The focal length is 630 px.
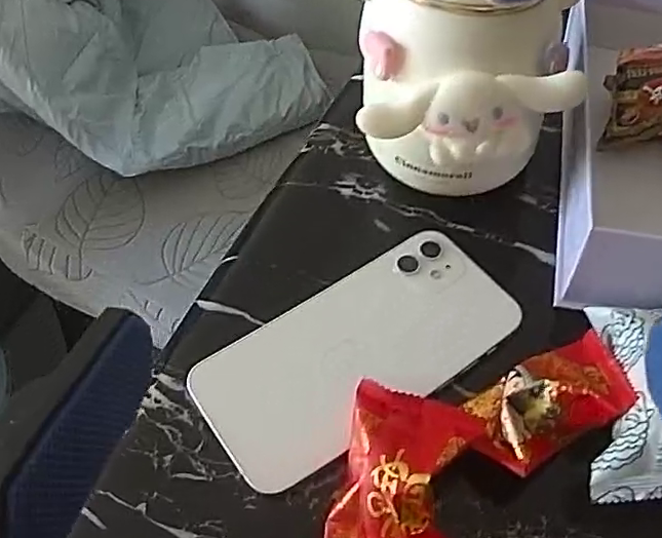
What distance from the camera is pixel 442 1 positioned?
0.238 metres

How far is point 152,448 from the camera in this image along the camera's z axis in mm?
268

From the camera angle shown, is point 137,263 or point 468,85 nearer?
point 468,85

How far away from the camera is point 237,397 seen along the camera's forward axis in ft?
0.891

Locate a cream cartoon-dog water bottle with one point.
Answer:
(468, 26)

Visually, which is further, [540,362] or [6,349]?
[6,349]

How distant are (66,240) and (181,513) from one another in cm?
51.1

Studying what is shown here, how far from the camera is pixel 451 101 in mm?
254

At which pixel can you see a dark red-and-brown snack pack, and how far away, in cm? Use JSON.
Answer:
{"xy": [653, 95], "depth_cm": 30.6}

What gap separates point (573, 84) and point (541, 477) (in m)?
0.169

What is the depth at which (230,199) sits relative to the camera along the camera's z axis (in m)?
0.720

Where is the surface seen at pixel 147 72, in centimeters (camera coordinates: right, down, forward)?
(-24.7, -24.8, 77.8)

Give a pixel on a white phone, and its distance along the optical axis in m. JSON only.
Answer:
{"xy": [355, 359], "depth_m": 0.280}

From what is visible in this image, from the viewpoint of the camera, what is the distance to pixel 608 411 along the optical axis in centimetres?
22.9

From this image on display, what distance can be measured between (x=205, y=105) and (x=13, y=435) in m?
0.683

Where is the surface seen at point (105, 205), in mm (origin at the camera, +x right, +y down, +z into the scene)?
(-265, -64, 705)

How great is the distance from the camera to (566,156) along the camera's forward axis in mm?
334

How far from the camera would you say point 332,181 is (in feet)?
1.152

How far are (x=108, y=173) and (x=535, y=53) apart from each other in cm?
59.9
